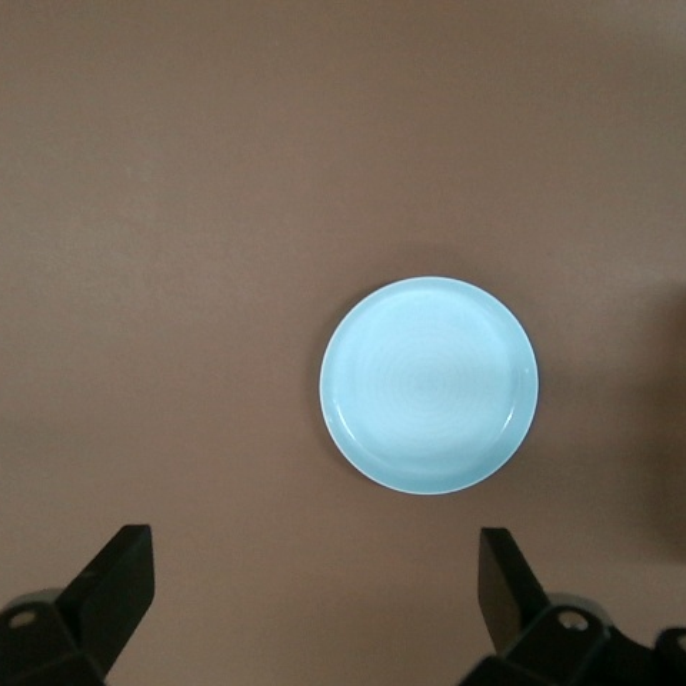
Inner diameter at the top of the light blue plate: 17.4 centimeters
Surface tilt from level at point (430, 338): 1 degree
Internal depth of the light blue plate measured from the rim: 1.1 centimeters
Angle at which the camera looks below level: 87 degrees
